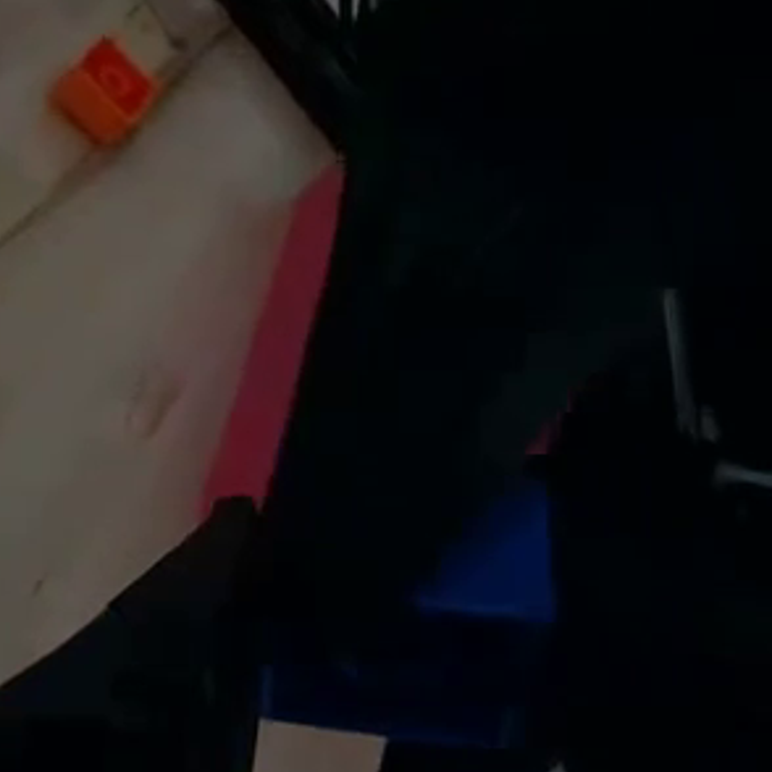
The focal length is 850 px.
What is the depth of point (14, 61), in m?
0.35
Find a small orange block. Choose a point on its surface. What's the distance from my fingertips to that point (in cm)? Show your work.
Where the fingertips would meet: pixel (399, 537), depth ≈ 11.0 cm
Small orange block: pixel (101, 93), depth ≈ 35.3 cm
Ahead = object depth − fingertip depth = 35.3 − 11.0 = 24.3 cm
Right of the fingertips ≈ -10.2 cm
Down from the fingertips ≈ -14.2 cm
Straight-line distance = √(ahead² + right² + down²) = √(24.3² + (-10.2)² + (-14.2)²) = 29.9 cm
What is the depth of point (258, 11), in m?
0.49
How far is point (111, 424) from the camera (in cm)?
32.9
